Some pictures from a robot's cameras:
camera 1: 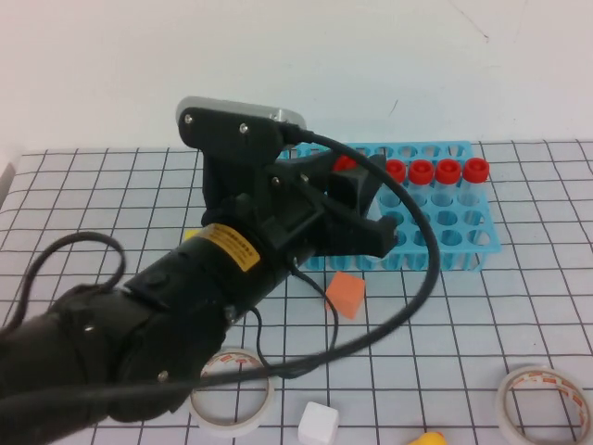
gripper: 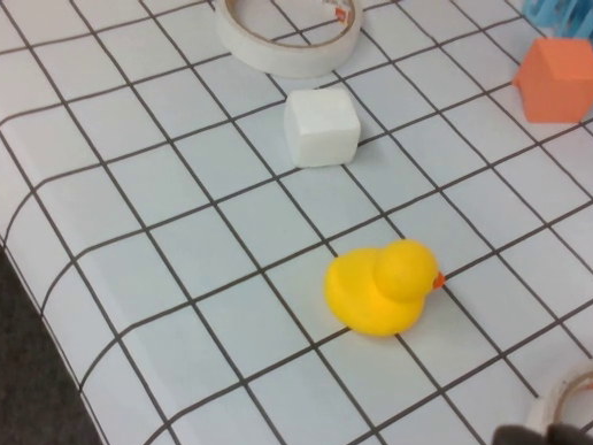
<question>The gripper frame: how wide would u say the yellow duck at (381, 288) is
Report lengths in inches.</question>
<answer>Around 2.1 inches.</answer>
